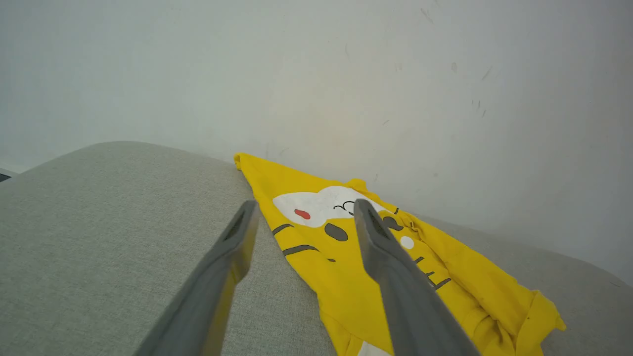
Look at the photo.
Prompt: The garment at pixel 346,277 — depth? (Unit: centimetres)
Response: About 24.6 cm.

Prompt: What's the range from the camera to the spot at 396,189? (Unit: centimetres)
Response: 56.3 cm from the camera.

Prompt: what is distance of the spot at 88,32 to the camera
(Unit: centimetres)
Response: The depth is 46.7 cm.

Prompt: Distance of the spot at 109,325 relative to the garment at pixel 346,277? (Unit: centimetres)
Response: It's about 19.7 cm.

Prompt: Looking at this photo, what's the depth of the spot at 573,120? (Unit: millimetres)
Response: 451 mm or so.

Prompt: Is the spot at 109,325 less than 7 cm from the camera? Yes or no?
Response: No

